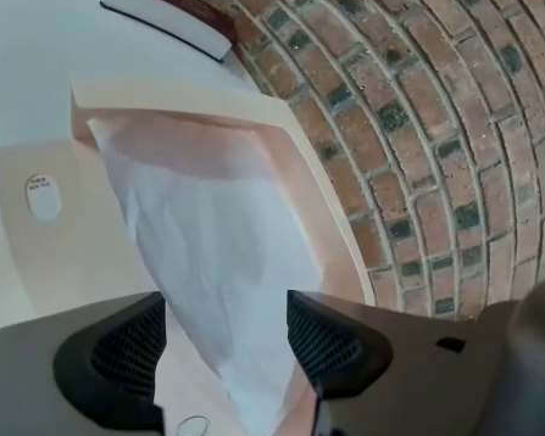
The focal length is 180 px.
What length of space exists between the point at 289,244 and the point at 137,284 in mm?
173

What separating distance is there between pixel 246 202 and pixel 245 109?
0.095 m

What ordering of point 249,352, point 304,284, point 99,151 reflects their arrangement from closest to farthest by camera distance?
1. point 99,151
2. point 249,352
3. point 304,284

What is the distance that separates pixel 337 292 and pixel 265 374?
0.142 metres

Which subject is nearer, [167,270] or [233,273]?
[167,270]

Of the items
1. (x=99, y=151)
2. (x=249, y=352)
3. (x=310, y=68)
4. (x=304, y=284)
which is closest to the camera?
(x=99, y=151)

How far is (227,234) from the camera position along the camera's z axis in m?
0.164

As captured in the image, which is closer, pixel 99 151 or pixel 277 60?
pixel 99 151

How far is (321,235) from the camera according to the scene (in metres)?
0.254

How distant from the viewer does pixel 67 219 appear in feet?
0.228

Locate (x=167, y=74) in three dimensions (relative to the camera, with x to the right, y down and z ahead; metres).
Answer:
(-0.118, -0.175, 0.161)

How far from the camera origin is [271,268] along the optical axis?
7.75 inches

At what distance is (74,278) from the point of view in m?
0.067

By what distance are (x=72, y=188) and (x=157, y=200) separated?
6.2 cm

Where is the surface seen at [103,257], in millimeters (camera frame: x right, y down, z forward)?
(-103, 27, 83)

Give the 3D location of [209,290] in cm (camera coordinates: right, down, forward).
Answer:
(-4.9, 5.9, 13.6)

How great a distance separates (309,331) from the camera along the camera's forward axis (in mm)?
76

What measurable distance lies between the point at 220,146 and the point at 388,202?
0.303 metres

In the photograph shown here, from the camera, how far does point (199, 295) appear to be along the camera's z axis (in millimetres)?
129

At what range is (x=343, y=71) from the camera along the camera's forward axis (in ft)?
0.851

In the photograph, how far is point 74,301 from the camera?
0.064 m

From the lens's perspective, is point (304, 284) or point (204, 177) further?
point (304, 284)

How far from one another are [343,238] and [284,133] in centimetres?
15.0
